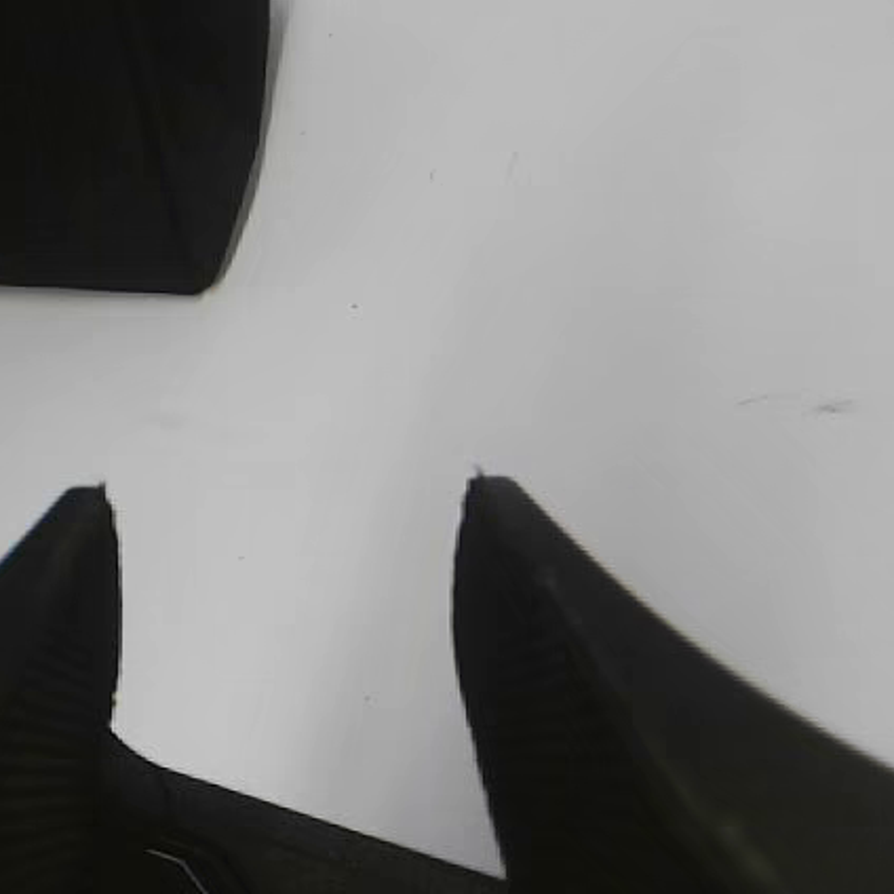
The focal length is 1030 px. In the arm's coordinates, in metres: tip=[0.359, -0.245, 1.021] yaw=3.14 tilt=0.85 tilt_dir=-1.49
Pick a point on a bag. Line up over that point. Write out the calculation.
Bag: pixel (64, 91)
Spot straight below the gripper: (349, 729)
Gap right in the image ≈ -0.080 m
Gap up in the image ≈ 0.183 m
Image right, in the arm's axes = (cos(yaw), sin(yaw)) = (cos(3.14), sin(3.14)) = (-1.000, 0.002)
Image up, in the arm's axes = (-sin(yaw), cos(yaw)) = (-0.002, -1.000)
Move = gap right · image right + gap up · image up = -0.080 · (-1.000, 0.002) + 0.183 · (-0.002, -1.000) = (0.080, -0.183) m
Goal = tip + move = (0.359, -0.245) + (0.080, -0.183) = (0.439, -0.428) m
Length of the move = √(0.080² + (-0.183)²) = 0.200 m
Lined up before moving (within 0.02 m)? 0.200 ≥ 0.02, so no
